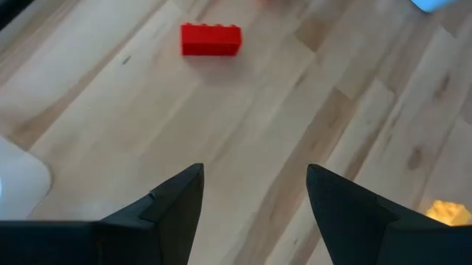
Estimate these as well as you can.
Scanning sideways across the image, starting from which edge, right or left, would the yellow block at (450, 213) turn up sooner? right
Which way should a wrist camera swing, right or left, to re-center its view from the yellow block at (450, 213) to the red block at (207, 40)? left
With y measured upward from the image's bottom edge, is the y of the yellow block at (450, 213) less than the y of the red block at (207, 40)? yes
